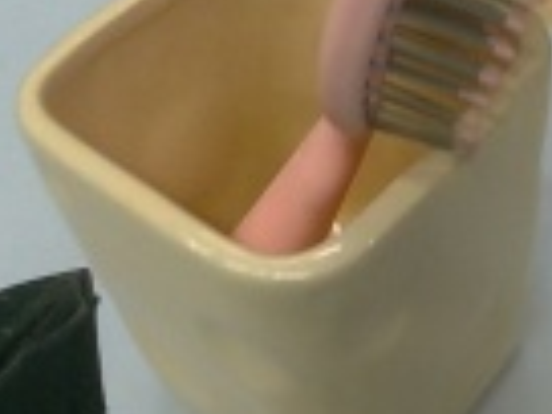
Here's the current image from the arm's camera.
Need to know the nearer one: pixel <249, 71> or pixel <549, 66>. -> Pixel <549, 66>.
Tell me the distance from the camera to pixel <127, 79>. -> Around 0.196 m.
What's the camera depth reading for pixel <87, 123>? -> Around 0.191 m.
